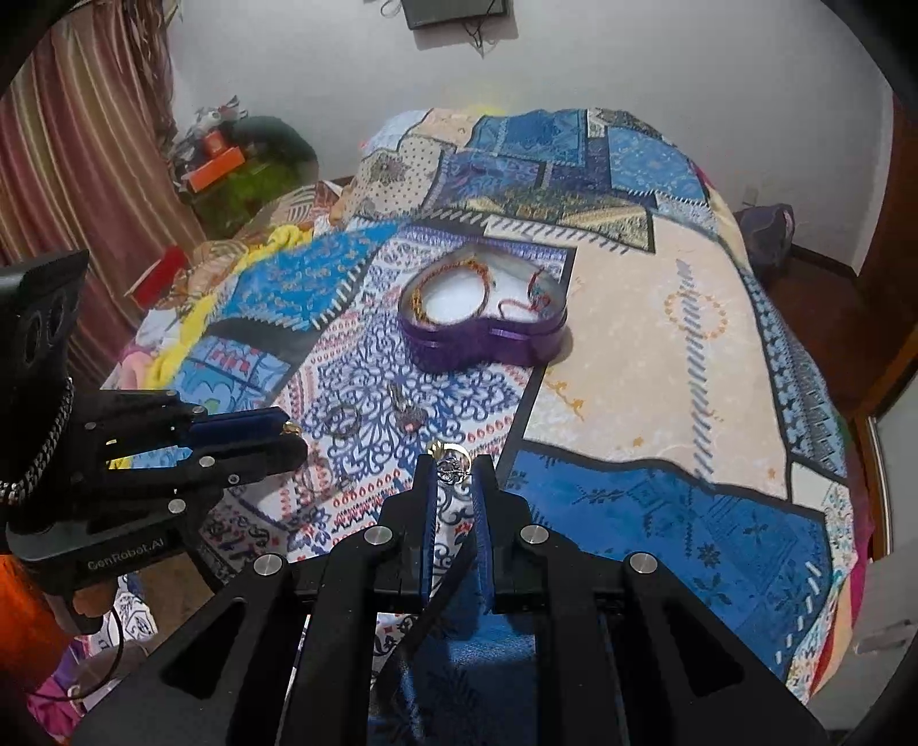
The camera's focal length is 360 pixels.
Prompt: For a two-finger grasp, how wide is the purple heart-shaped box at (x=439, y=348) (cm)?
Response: 9.8 cm

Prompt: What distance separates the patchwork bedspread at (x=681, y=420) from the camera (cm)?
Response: 16.3 cm

